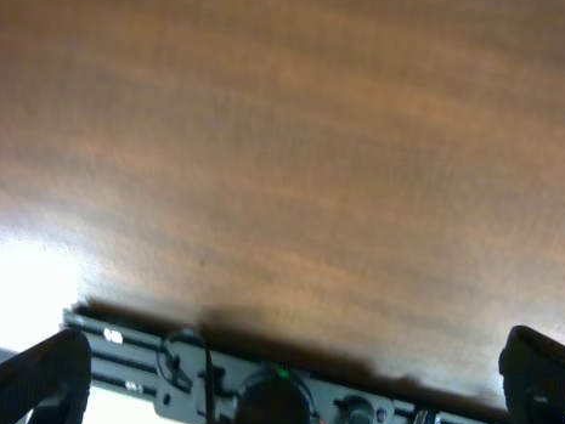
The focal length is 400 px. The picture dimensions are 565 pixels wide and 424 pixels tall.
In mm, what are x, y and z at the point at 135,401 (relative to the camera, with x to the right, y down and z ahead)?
(-128, 166, 353)

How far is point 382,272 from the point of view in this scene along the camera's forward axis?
35.0 cm

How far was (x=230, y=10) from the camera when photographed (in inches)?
13.67

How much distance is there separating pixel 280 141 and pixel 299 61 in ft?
0.24

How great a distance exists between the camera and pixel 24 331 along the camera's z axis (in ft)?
1.26

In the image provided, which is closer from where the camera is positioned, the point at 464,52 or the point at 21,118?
the point at 464,52

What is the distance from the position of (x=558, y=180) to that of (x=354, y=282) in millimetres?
203

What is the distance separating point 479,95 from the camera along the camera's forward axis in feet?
1.09

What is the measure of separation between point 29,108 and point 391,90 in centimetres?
32.4

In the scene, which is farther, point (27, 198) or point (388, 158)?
point (27, 198)

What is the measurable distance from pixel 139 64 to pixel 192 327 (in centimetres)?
24.1

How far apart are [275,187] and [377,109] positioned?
11.3 centimetres

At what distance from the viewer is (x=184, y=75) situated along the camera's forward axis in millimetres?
355

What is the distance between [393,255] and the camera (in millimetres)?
348

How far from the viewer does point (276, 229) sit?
356mm

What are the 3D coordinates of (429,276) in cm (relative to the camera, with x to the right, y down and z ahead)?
(13.3, 5.8, 34.6)

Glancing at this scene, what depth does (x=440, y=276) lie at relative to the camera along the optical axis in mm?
345

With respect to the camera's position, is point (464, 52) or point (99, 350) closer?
point (464, 52)

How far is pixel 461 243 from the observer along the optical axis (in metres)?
0.34

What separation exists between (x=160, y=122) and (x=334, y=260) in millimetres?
198

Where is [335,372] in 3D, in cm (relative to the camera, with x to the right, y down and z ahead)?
(4.9, 14.7, 35.9)
